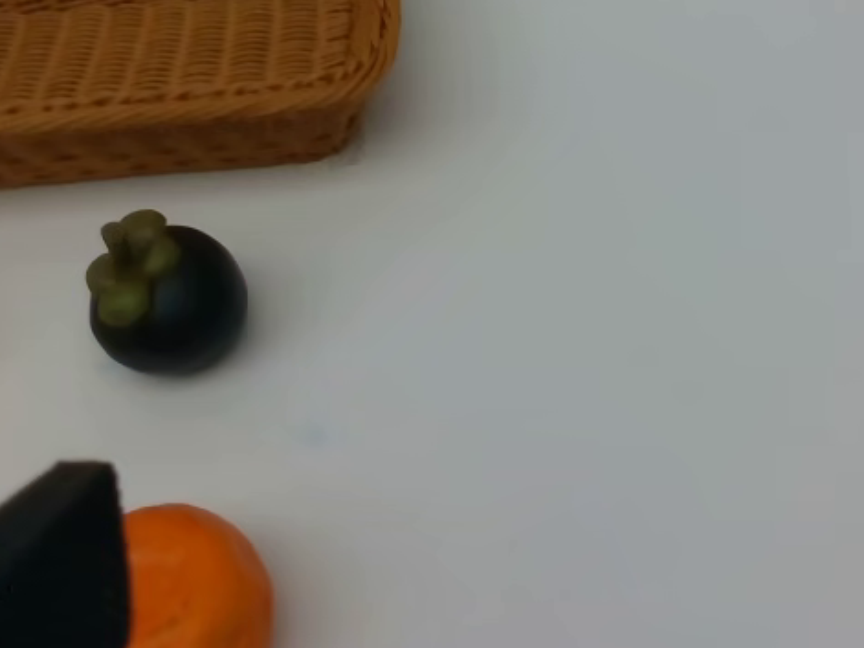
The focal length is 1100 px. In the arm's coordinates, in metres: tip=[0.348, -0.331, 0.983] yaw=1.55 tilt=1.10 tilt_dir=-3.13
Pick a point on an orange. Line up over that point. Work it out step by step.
Orange: at (191, 588)
Where the gripper would land: below the image
Gap right in the image ≈ -0.114 m
Gap up in the image ≈ 0.091 m
Image right, in the arm's axes = (cos(yaw), sin(yaw)) = (cos(1.55), sin(1.55)) = (0.021, 1.000)
Image up, in the arm's axes = (-sin(yaw), cos(yaw)) = (-1.000, 0.021)
Move = gap right * image right + gap up * image up = -0.114 * (0.021, 1.000) + 0.091 * (-1.000, 0.021) = (-0.093, -0.112) m
Goal = tip + move = (0.348, -0.331) + (-0.093, -0.112) = (0.255, -0.443) m
Length of the move = sqrt((-0.093)^2 + (-0.112)^2) = 0.146 m
Already lined up (within 0.02 m)? 0.146 >= 0.02, so no
